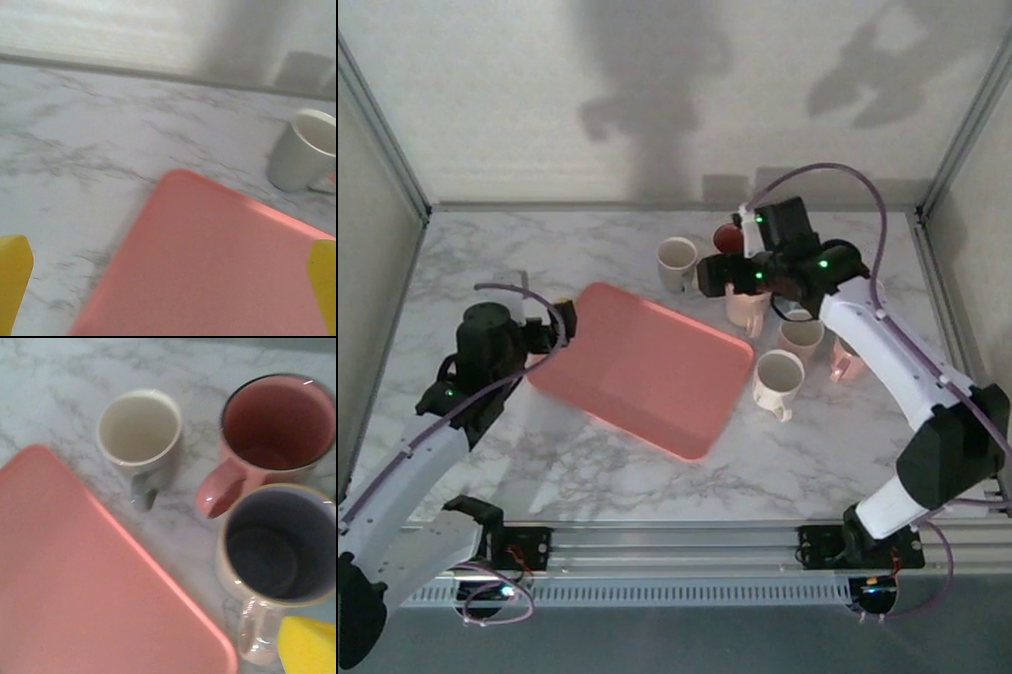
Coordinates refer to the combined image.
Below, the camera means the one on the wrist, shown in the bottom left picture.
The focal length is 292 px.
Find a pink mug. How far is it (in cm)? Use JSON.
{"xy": [278, 423], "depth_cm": 25.9}
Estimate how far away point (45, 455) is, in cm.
40.6
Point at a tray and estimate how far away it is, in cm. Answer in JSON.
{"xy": [67, 582], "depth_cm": 34.5}
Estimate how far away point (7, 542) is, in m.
0.380
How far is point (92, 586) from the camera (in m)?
0.336
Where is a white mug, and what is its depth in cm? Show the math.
Pixel: (140, 430)
Opposite edges: (120, 396), (170, 481)
Size in pixels = √((170 - 120)² + (481 - 396)²) = 99 px
Real size ≈ 9.8 cm
Distance = focal length · real size / size in pixels = 292 · 9.8 / 99 = 28.9 cm
